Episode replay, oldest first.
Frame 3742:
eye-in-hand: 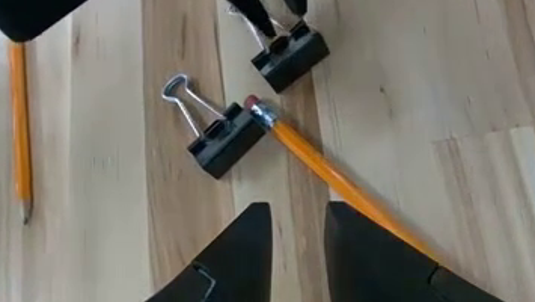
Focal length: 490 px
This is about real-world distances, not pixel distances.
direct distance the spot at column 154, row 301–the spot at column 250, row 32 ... 0.200 m.
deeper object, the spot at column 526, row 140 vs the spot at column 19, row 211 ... The spot at column 19, row 211.
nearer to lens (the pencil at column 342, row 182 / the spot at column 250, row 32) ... The pencil at column 342, row 182.
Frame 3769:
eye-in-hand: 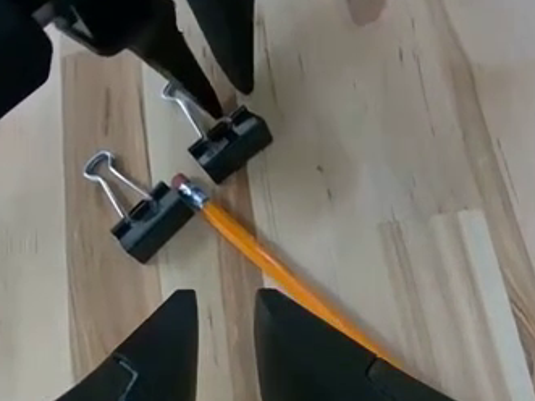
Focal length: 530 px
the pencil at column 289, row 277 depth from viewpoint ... 0.214 m.
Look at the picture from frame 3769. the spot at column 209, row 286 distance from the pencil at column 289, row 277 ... 0.034 m.
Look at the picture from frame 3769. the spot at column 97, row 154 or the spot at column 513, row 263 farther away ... The spot at column 97, row 154.
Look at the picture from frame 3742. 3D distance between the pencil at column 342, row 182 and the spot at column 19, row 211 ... 0.170 m.
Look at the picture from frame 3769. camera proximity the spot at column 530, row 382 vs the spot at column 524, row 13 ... The spot at column 530, row 382.
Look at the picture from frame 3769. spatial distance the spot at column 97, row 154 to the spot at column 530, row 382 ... 0.199 m.
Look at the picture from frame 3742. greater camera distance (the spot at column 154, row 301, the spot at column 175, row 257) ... The spot at column 175, row 257.
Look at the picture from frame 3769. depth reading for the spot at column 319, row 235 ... 0.222 m.
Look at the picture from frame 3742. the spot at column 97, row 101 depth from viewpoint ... 0.260 m.
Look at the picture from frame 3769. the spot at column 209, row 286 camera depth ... 0.219 m.
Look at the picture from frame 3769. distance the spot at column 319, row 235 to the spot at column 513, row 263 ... 0.072 m.
